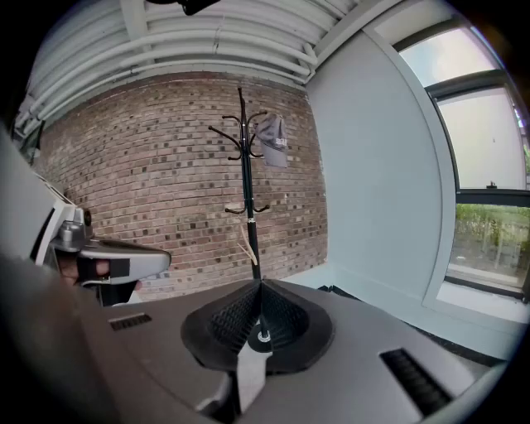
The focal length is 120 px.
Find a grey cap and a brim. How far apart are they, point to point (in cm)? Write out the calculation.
Grey cap: pixel (271, 132), depth ≈ 49.4 cm
Brim: pixel (275, 158), depth ≈ 52.8 cm
Offset in the image plane ≈ 11.4 cm
Depth offset = 52.8 − 49.4 = 3.4 cm
Distance = √(offset in the image plane² + depth offset²) = √(11.4² + 3.4²) = 11.9 cm
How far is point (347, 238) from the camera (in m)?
1.13
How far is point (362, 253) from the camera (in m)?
0.98
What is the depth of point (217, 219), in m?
0.95
